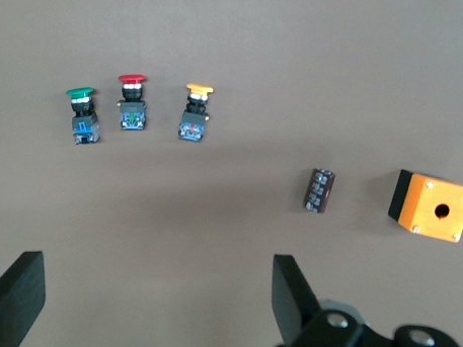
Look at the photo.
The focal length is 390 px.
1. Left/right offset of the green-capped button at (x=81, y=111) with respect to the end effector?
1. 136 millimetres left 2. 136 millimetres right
1
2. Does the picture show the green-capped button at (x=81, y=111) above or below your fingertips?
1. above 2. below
1
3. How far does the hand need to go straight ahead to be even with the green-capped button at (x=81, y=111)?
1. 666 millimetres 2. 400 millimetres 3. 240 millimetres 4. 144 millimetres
2
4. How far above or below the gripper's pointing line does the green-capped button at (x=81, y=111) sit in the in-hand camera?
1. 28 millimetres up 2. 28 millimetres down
1
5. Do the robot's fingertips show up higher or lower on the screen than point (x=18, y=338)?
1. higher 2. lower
1
